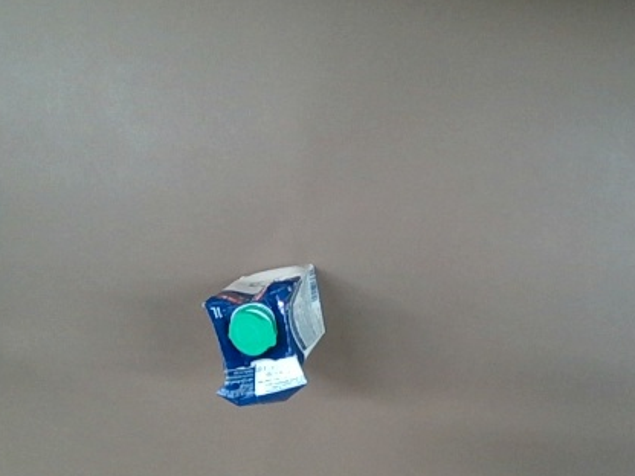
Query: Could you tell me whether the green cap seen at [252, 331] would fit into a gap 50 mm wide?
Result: Yes.
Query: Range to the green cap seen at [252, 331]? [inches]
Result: 16.1
